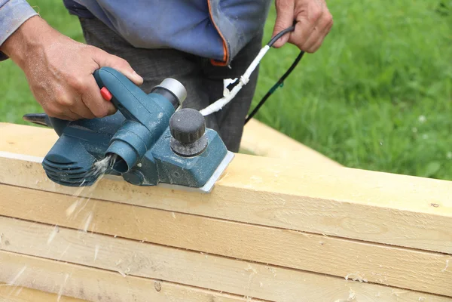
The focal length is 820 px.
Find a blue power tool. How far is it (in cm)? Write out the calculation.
Pixel: (136, 140)
Edges: (23, 118), (233, 153)
Apparent size = √((233 - 23)² + (153 - 118)²) = 213 px
True size ≈ 28.0 cm
Depth = focal length · true size / apparent size = 820 · 28.0 / 213 = 107.8 cm
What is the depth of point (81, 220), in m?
1.196
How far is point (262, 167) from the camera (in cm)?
113.7
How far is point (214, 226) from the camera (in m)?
1.132
